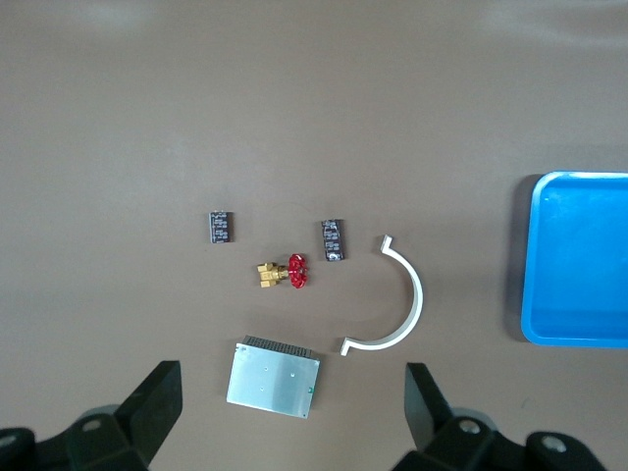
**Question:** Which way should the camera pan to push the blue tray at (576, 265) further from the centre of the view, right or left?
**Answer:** Left.

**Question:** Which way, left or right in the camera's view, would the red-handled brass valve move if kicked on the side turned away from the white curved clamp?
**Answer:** Right.

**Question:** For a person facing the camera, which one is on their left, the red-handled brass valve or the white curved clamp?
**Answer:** The white curved clamp.

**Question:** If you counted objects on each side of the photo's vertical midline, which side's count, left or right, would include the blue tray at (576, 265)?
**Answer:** Right.

